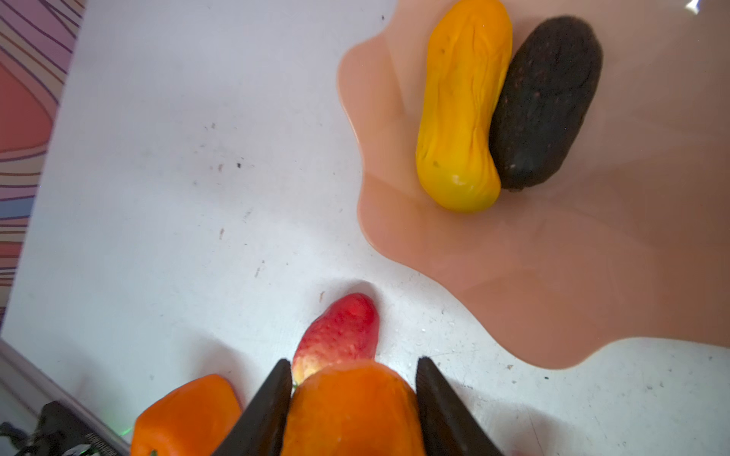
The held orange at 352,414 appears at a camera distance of 0.07 metres.
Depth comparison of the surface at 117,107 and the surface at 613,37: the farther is the surface at 117,107.
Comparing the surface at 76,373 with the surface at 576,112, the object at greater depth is the surface at 76,373.
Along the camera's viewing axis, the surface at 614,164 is 0.16 metres out.
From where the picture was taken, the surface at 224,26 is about 0.28 metres away.
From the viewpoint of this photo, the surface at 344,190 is 0.22 metres away.
